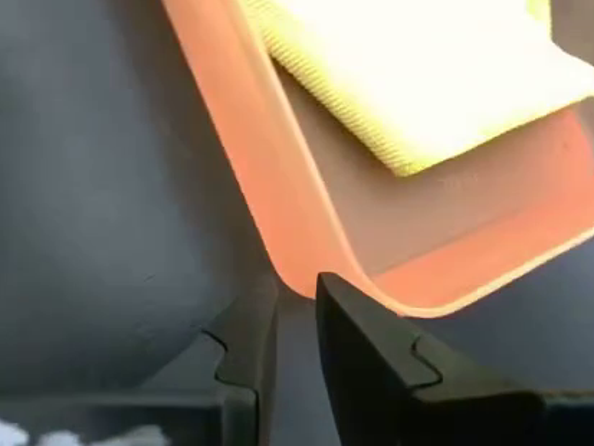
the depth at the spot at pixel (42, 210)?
Around 14.2 centimetres.
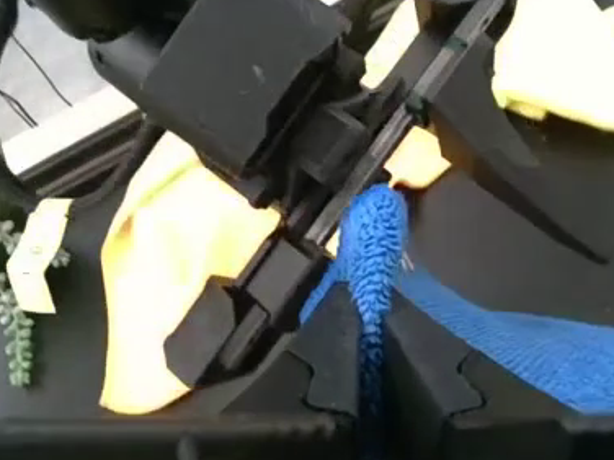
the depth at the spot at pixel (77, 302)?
Around 46.0 centimetres.
